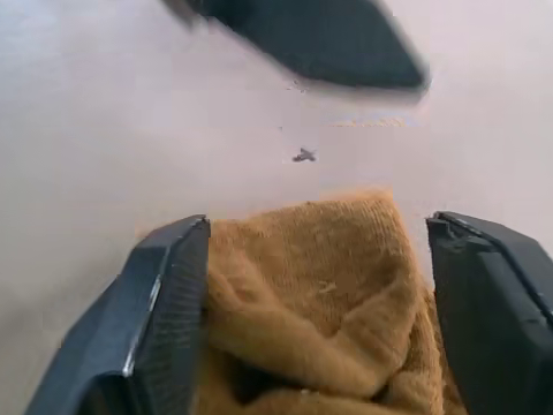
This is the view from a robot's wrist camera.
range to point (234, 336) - 3.8 in.
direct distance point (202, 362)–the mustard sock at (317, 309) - 1.2 in.
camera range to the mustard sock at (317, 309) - 4.3 in.
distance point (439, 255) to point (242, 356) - 1.8 in.
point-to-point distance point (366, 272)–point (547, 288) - 2.0 in.
